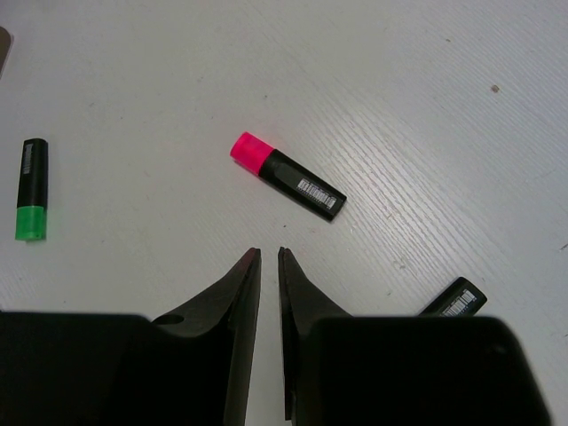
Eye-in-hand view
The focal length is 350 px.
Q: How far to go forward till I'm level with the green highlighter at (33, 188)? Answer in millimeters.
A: 158 millimeters
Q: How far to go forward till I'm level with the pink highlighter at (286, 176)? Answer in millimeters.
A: 125 millimeters
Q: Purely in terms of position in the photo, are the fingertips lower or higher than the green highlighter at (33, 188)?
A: lower
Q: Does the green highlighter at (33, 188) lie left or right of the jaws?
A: left
